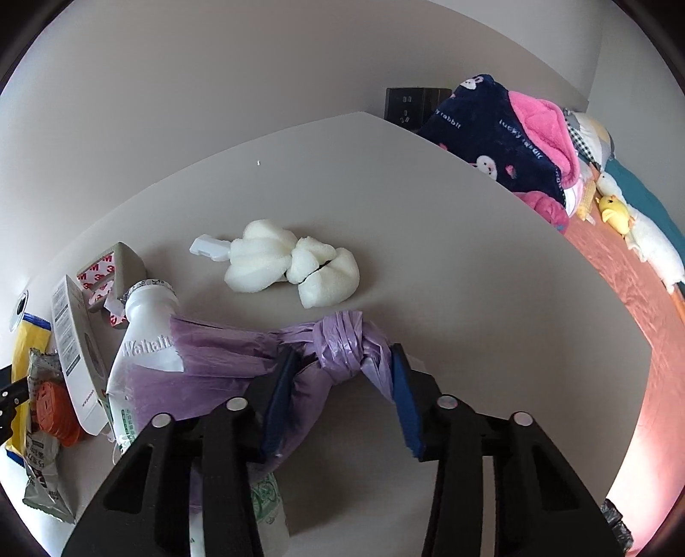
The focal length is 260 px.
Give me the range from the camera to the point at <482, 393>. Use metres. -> 0.118m or so.
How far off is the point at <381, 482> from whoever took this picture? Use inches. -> Somewhere near 3.7in.
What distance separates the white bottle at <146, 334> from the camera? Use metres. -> The depth is 0.095m.
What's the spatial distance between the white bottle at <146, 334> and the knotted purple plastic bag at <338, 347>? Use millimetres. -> I'd say 90mm.
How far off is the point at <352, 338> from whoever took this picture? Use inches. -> The point at <352, 338> sits about 4.3in away.
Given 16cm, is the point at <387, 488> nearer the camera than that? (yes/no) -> yes
